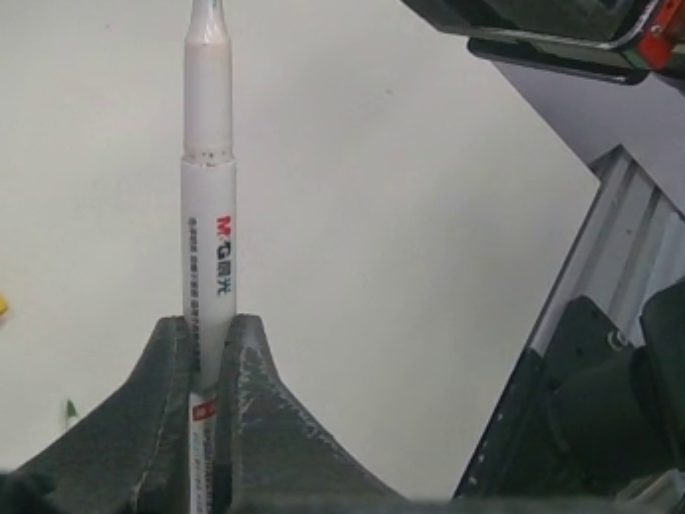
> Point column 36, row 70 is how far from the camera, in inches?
14.0in
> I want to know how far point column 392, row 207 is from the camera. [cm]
47.2cm
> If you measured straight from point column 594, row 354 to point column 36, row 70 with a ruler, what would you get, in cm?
37.7cm
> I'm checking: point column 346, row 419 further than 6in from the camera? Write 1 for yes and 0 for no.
1
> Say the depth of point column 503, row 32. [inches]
6.0in
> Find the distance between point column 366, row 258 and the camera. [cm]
43.9cm
